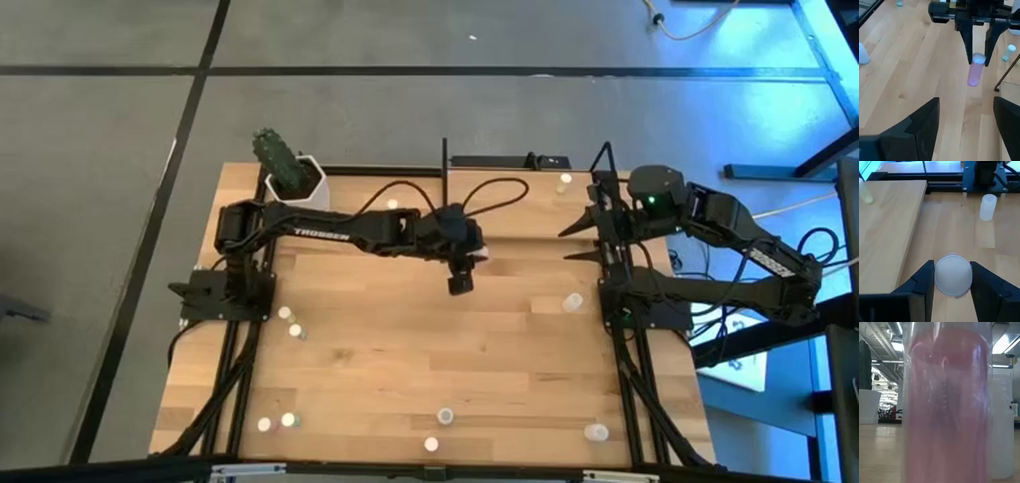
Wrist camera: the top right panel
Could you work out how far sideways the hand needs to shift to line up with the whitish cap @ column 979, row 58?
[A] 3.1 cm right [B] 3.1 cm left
[A] 3.1 cm right

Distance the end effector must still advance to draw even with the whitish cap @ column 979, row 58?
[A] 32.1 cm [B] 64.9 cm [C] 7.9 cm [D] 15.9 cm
[D] 15.9 cm

